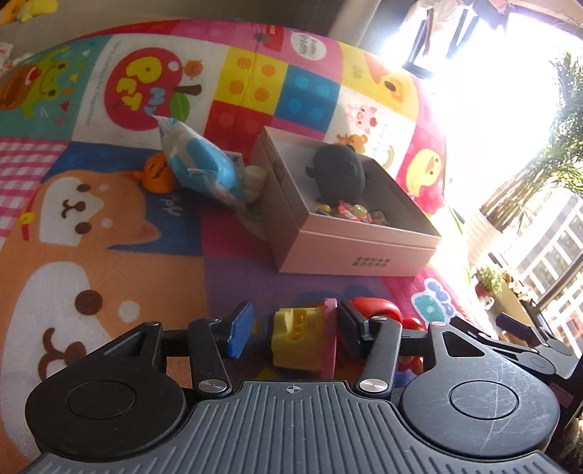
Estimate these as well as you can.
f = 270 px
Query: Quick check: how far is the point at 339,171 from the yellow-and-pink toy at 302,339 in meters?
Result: 0.251 m
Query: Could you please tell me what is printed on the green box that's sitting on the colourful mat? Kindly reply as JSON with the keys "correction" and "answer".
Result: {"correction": "The box on the mat is pink, not green.", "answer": "There is some small, dark writing on its side, but it is too small to read clearly."}
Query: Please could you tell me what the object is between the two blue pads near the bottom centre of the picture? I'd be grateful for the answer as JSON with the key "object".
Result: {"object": "a small, blocky toy-like item that is yellow with a pink side"}
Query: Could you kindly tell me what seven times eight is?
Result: Seven times eight is fifty-six.
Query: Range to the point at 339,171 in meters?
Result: 0.341 m
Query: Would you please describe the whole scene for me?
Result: A robot gripper with blue-padded fingers is reaching over a colourful mat decorated with cartoon animals. An open box with a few items inside stands on the mat, and a blue and white packet and some small, colourful objects lie around it. Bright light comes in at the upper right, where some greenery can also be seen.
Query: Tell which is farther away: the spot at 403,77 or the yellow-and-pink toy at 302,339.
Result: The spot at 403,77
